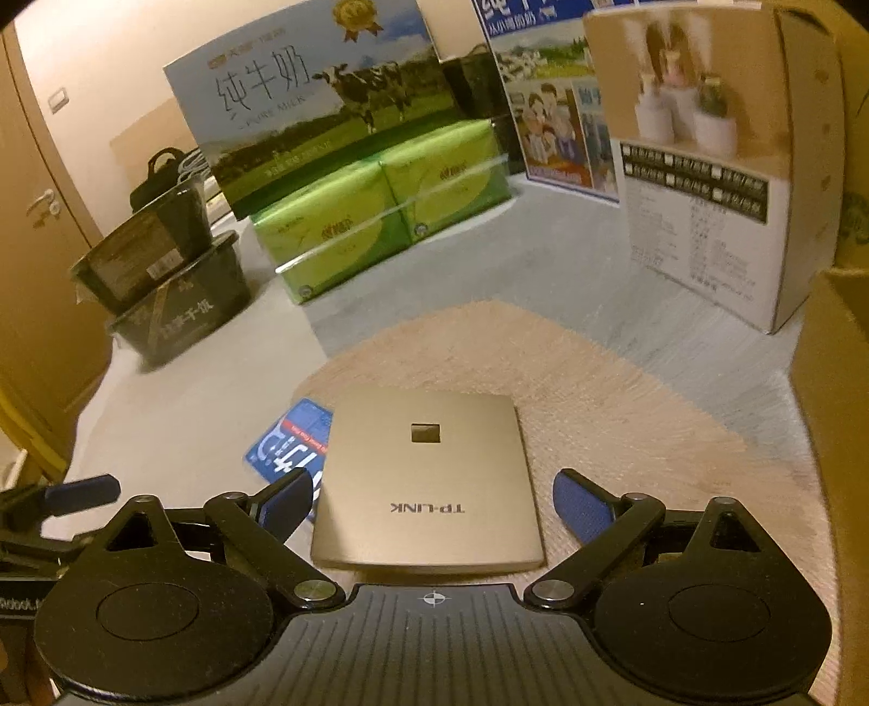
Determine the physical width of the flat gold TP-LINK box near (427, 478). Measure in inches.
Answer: The width of the flat gold TP-LINK box near (427, 478) is 3.4 in.
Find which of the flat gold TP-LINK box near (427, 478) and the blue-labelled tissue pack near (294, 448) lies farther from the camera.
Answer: In terms of distance to the camera, between the flat gold TP-LINK box near (427, 478) and the blue-labelled tissue pack near (294, 448) the larger belongs to the blue-labelled tissue pack.
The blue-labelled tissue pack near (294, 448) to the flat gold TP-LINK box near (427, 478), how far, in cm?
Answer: The blue-labelled tissue pack near (294, 448) and the flat gold TP-LINK box near (427, 478) are 7.0 cm apart.
